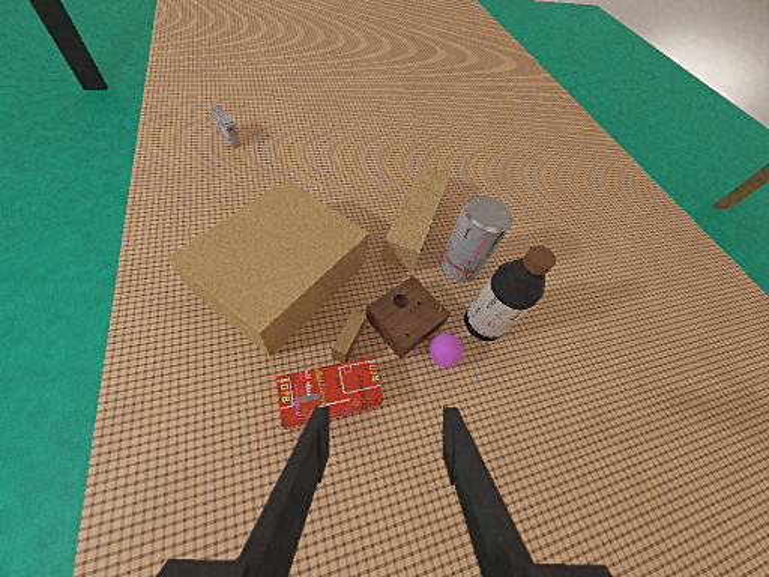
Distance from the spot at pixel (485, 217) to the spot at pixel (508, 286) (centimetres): 10 cm
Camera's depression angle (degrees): 57 degrees
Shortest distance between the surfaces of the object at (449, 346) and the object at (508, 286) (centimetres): 4 cm
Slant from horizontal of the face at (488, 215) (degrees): 0 degrees
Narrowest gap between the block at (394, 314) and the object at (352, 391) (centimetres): 4 cm
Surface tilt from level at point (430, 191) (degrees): 0 degrees
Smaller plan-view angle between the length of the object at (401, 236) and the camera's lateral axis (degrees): 70 degrees
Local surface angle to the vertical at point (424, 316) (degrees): 90 degrees
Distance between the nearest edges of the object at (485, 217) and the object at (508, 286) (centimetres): 4 cm
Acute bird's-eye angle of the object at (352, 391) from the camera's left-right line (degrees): 15 degrees
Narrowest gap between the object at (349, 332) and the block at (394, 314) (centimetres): 1 cm
